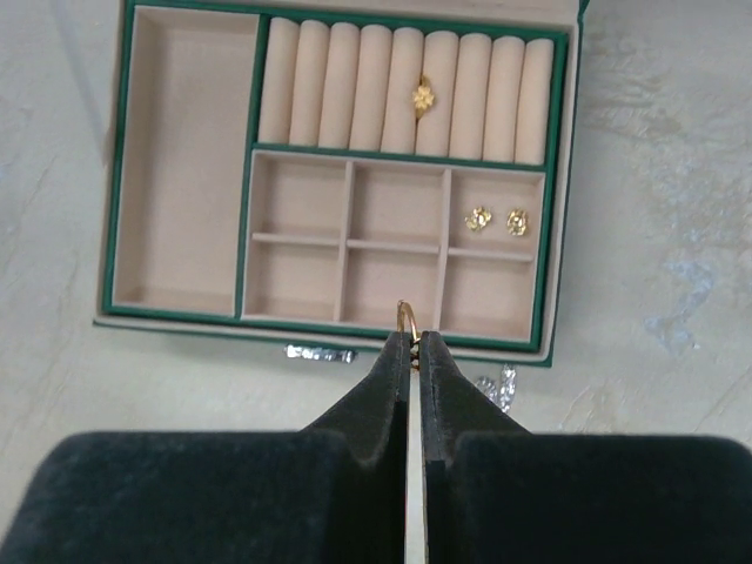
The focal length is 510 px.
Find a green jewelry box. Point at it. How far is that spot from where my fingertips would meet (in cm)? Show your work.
Where the fingertips would meet: at (415, 342), depth ≈ 15.0 cm
Green jewelry box: at (284, 223), depth ≈ 26.0 cm
Ahead = object depth - fingertip depth = 26.0 - 15.0 = 11.0 cm
Right of the fingertips ≈ -6.8 cm
Down from the fingertips ≈ -4.9 cm
Total distance = √(ahead² + right² + down²) = √(11.0² + (-6.8)² + (-4.9)²) = 13.8 cm
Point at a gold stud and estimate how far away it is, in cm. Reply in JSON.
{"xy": [516, 216], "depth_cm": 25.6}
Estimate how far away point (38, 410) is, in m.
0.31
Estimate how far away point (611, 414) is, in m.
0.31
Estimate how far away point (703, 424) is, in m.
0.31
